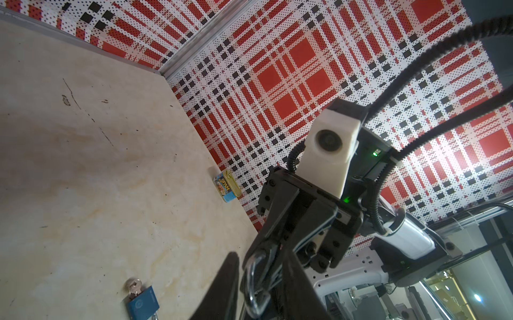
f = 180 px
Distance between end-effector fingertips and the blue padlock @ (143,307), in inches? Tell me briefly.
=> The fingertips are 11.4 in from the blue padlock @ (143,307).
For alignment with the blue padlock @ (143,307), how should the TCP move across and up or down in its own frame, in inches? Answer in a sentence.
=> It's 6.7 in to the left and 8.5 in down in the gripper's frame.
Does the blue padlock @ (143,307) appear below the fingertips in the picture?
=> Yes.
